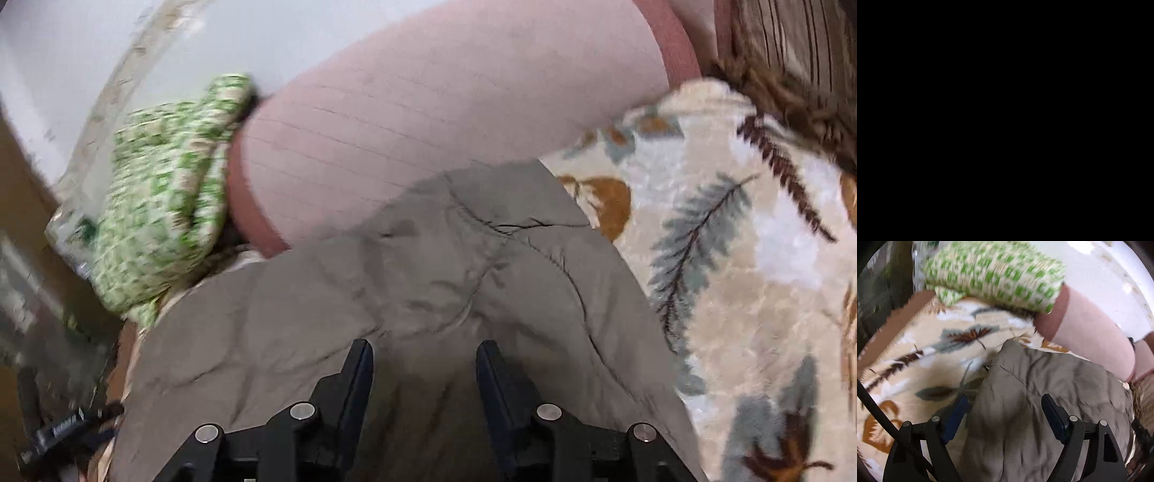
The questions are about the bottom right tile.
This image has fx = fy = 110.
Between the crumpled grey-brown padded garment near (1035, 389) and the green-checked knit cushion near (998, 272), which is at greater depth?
the green-checked knit cushion
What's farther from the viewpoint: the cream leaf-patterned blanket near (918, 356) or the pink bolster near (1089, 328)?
the pink bolster
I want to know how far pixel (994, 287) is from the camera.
0.277 m
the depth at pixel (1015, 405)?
0.125 m
